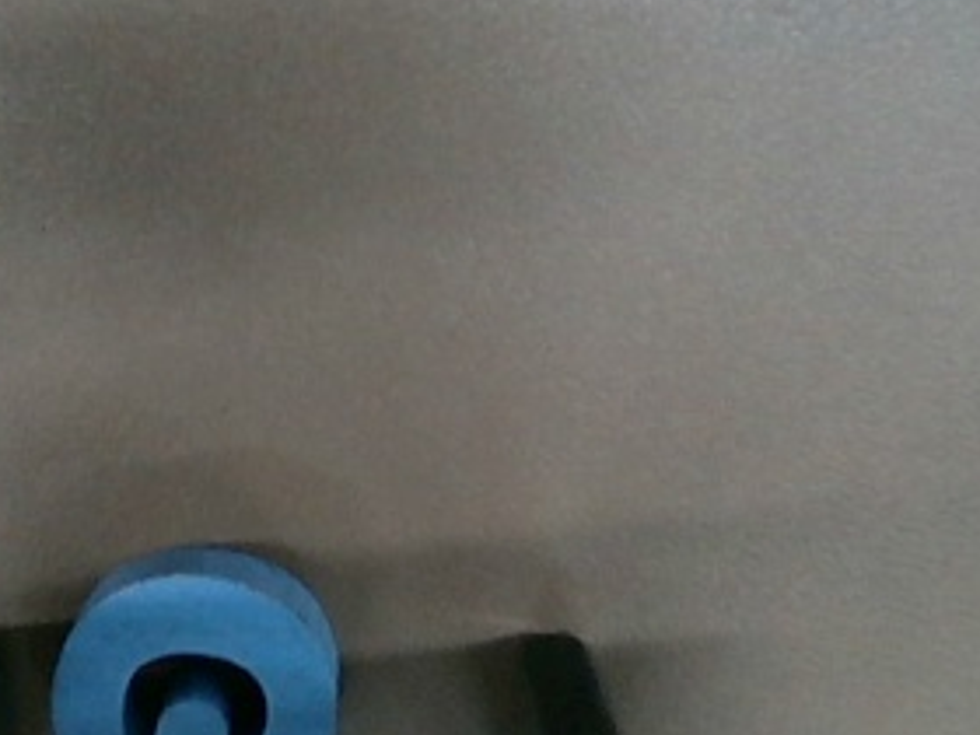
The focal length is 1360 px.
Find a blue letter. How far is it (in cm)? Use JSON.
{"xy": [197, 687], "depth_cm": 14.7}
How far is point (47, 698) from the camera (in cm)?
15.4
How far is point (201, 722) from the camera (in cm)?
14.4
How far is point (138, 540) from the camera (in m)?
0.150
